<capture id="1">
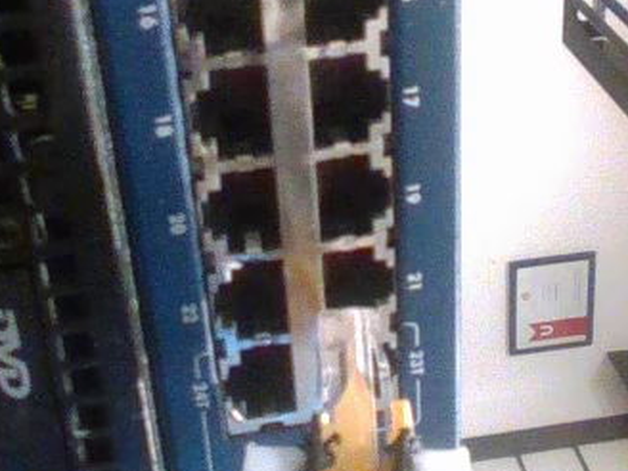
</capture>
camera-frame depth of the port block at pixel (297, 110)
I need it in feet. Approx. 0.5 feet
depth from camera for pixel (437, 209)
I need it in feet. Approx. 0.5 feet
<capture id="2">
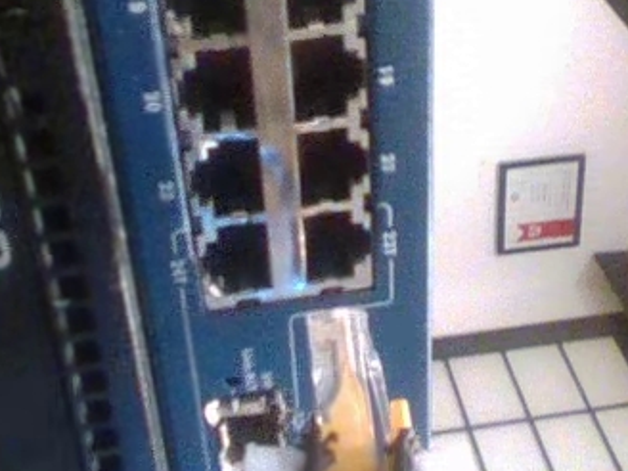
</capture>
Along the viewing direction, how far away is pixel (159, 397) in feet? Approx. 0.6 feet
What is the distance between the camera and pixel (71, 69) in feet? Approx. 0.5 feet
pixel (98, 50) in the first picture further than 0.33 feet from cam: Yes
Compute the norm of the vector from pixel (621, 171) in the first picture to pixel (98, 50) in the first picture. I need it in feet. Approx. 14.4 feet
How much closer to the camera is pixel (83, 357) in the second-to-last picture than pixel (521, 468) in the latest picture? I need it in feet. 13.2 feet
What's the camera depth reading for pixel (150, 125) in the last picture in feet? Approx. 0.5 feet
